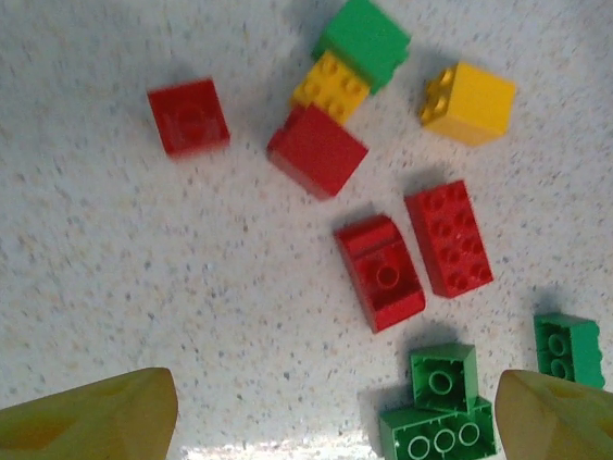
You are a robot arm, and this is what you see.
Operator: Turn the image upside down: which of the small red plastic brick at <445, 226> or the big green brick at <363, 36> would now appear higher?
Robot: the small red plastic brick
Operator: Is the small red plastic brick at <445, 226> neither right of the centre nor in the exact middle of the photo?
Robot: no
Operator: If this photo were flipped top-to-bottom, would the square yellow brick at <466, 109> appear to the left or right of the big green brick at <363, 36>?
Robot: right
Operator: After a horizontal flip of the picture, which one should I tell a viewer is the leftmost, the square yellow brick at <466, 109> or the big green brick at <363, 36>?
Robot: the square yellow brick
